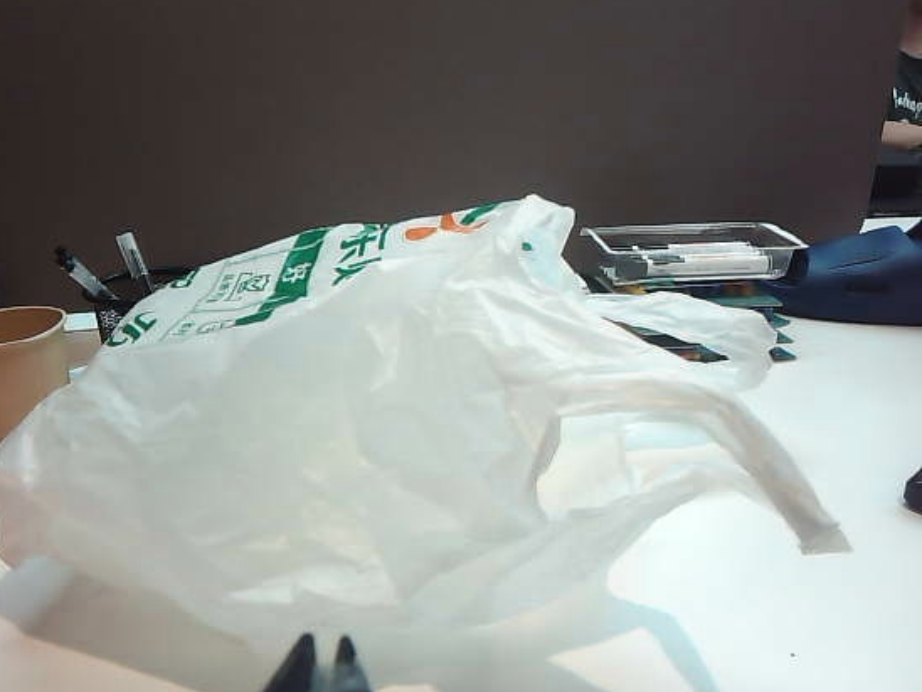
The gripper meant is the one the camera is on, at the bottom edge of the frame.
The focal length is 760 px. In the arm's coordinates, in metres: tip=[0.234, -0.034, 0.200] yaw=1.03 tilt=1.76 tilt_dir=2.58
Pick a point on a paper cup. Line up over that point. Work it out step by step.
Paper cup: pixel (7, 376)
Spot straight below the gripper: below the image
Gap right in the image ~ -0.240 m
Gap up in the image ~ 0.368 m
Image right, in the arm's axes = (cos(yaw), sin(yaw)) = (cos(1.03), sin(1.03)) = (0.515, 0.857)
Image up, in the arm's axes = (-sin(yaw), cos(yaw)) = (-0.857, 0.515)
Move = gap right * image right + gap up * image up = -0.240 * (0.515, 0.857) + 0.368 * (-0.857, 0.515) = (-0.439, -0.016) m
Goal = tip + move = (0.234, -0.034) + (-0.439, -0.016) = (-0.205, -0.050) m
Distance to move = sqrt((-0.439)**2 + (-0.016)**2) = 0.439 m
Lined up to begin with (within 0.02 m)? 0.439 >= 0.02, so no
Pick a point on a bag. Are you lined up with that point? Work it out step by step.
Bag: pixel (384, 441)
Spot straight below the gripper: below the image
Gap right in the image ~ -0.002 m
Gap up in the image ~ 0.208 m
Image right, in the arm's axes = (cos(yaw), sin(yaw)) = (cos(1.03), sin(1.03)) = (0.515, 0.857)
Image up, in the arm's axes = (-sin(yaw), cos(yaw)) = (-0.857, 0.515)
Move = gap right * image right + gap up * image up = -0.002 * (0.515, 0.857) + 0.208 * (-0.857, 0.515) = (-0.179, 0.105) m
Goal = tip + move = (0.234, -0.034) + (-0.179, 0.105) = (0.055, 0.071) m
Distance to move = sqrt((-0.179)**2 + 0.105**2) = 0.208 m
Lined up (within 0.02 m)? 0.208 >= 0.02, so no
